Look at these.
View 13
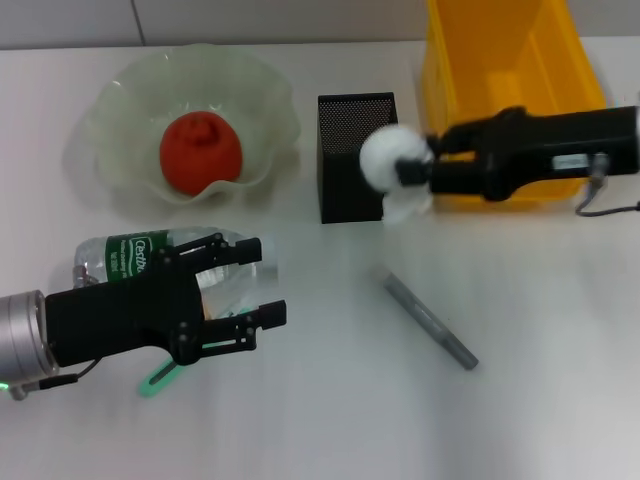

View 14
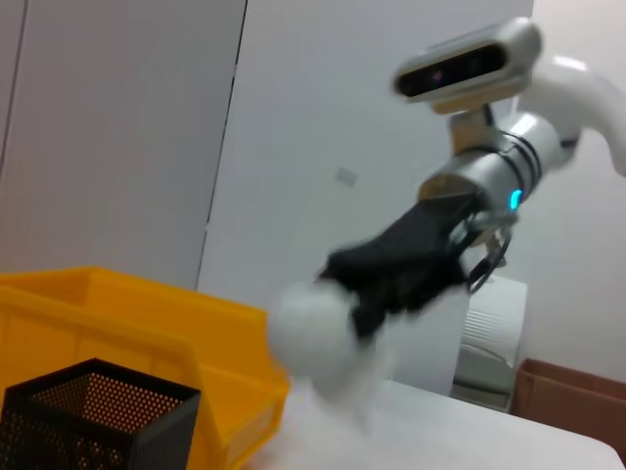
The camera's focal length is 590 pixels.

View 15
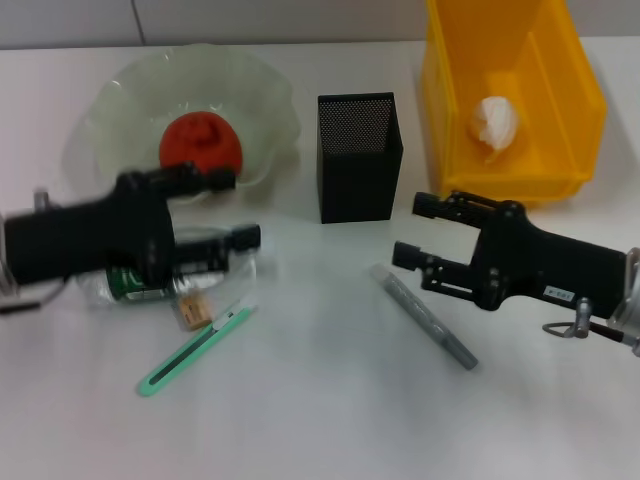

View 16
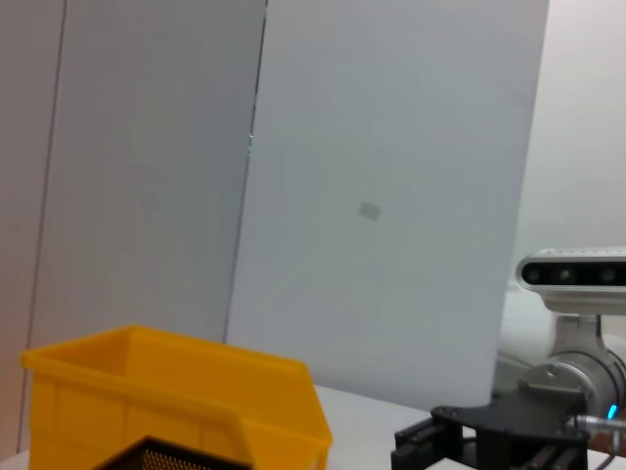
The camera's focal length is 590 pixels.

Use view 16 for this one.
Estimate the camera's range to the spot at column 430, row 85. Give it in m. 0.85
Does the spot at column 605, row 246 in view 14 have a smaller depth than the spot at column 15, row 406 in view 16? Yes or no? no
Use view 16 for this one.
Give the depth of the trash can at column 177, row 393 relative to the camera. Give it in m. 0.42
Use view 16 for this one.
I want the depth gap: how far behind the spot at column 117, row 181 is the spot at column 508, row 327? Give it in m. 1.98
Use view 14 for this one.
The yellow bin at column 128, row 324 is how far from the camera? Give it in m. 0.40
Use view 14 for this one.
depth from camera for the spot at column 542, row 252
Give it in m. 2.69
